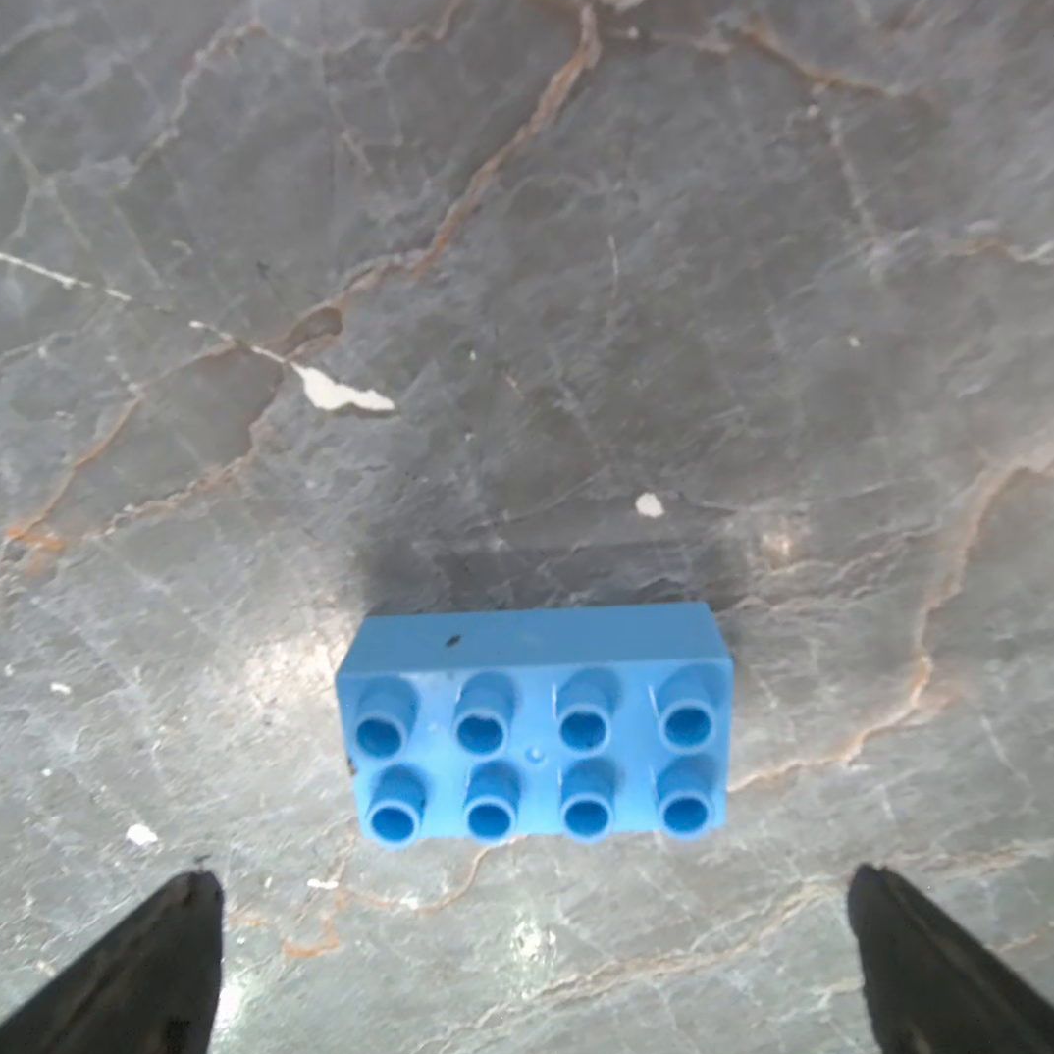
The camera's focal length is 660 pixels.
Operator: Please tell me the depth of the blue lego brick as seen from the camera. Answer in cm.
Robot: Around 10.4 centimeters.
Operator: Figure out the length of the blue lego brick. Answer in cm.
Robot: Around 6.0 centimeters.
